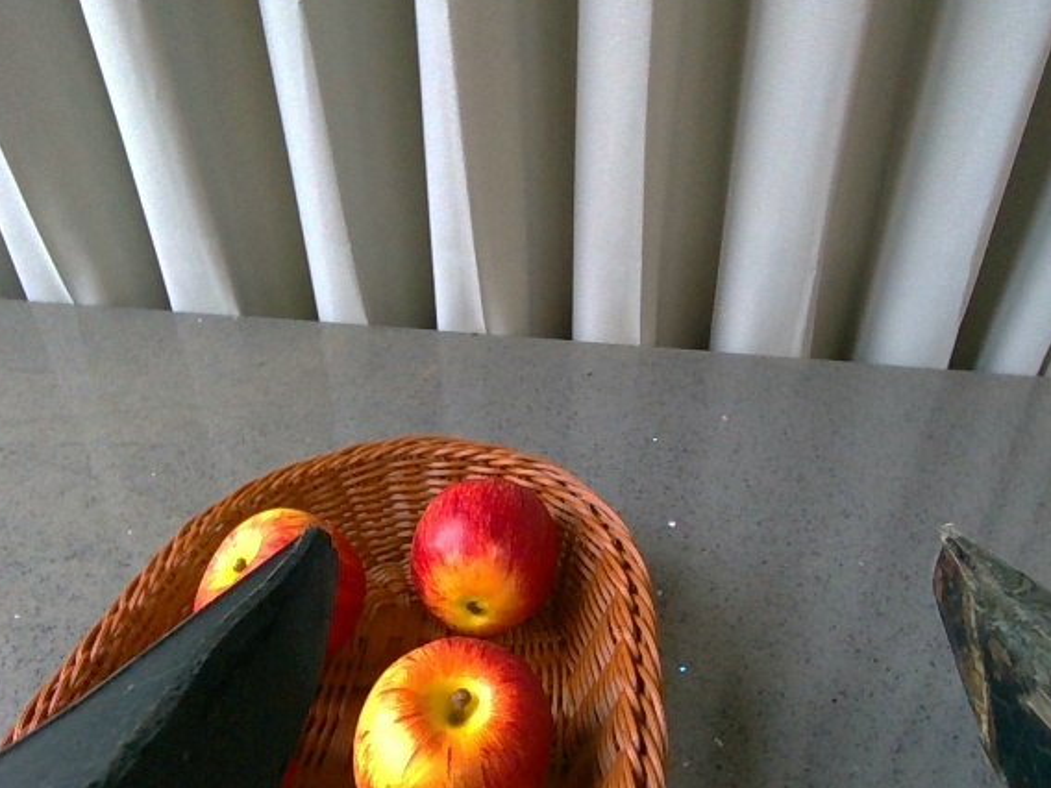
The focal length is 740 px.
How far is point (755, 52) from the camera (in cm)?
54.8
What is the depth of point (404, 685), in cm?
26.1
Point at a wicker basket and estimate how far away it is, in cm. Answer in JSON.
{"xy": [589, 642], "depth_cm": 34.0}
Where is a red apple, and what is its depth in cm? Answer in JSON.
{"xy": [454, 735], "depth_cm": 25.1}
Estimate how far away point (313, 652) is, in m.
0.092
